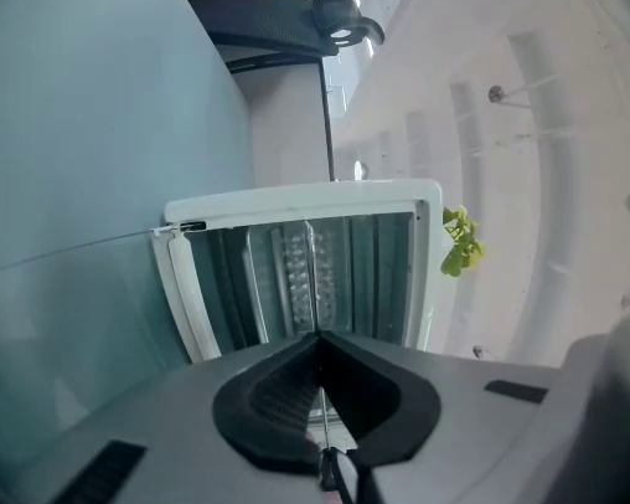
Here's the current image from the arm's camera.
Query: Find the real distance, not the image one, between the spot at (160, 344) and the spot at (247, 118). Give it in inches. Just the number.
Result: 22.0
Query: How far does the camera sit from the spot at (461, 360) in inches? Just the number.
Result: 2.3
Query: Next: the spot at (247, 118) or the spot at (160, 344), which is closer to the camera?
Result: spot at (160, 344)
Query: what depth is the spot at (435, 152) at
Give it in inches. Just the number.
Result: 113.8
